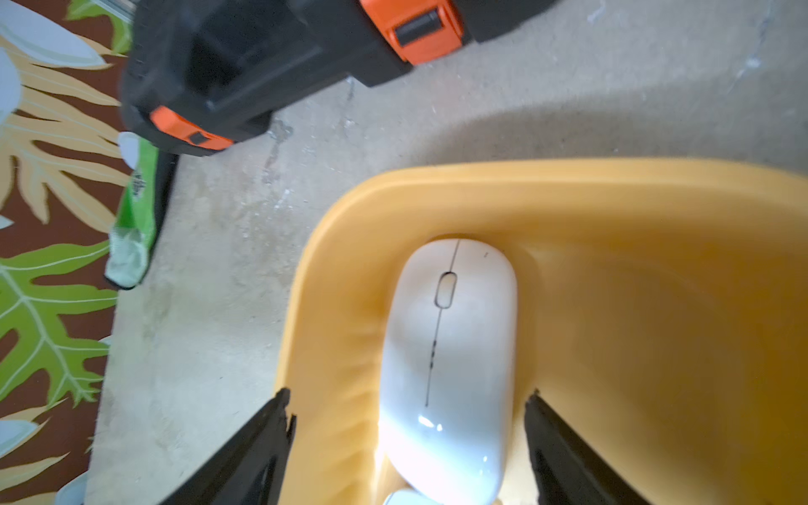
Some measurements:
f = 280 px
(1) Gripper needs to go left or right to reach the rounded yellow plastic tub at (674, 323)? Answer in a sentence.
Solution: The rounded yellow plastic tub at (674, 323) lies to the gripper's right.
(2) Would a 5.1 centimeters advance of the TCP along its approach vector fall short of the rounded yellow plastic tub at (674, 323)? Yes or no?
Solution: No.
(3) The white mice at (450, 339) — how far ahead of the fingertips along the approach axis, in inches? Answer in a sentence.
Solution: In the pointing direction, the distance still to close between the jaws and the white mice at (450, 339) is 1.1 inches.
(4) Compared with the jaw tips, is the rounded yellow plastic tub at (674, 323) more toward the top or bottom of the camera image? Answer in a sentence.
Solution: The rounded yellow plastic tub at (674, 323) is nearer the top of the camera image than the jaw tips.
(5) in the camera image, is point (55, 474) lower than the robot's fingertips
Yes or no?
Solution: Yes.
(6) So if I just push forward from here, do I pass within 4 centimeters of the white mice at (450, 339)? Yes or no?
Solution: Yes.
